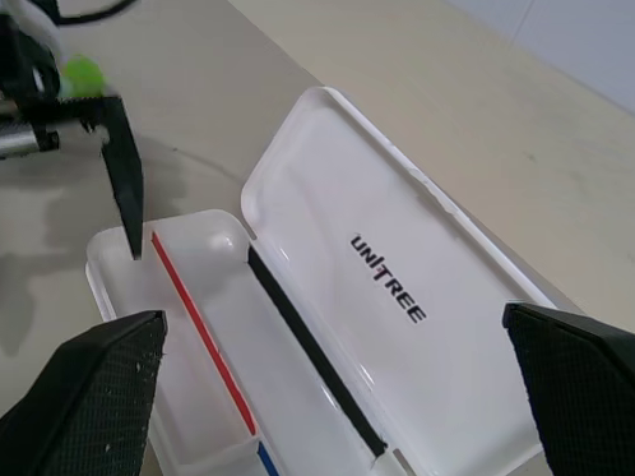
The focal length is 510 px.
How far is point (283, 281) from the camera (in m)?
0.278
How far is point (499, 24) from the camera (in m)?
0.613
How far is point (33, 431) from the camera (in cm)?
6.0
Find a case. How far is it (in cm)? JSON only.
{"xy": [337, 338], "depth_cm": 25.6}
